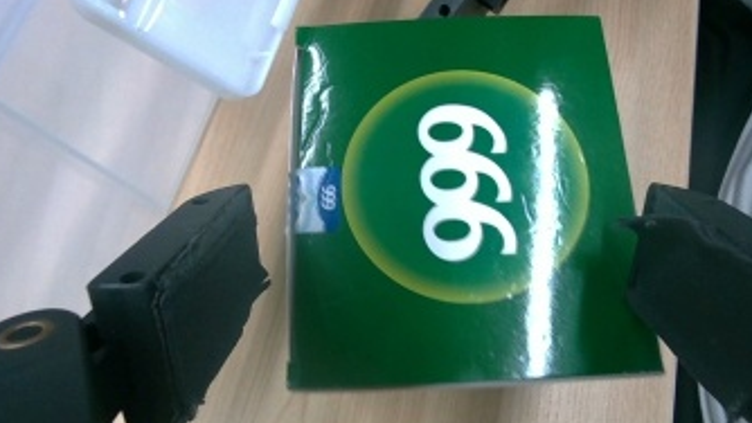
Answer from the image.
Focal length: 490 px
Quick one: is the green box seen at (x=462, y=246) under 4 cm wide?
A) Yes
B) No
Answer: B
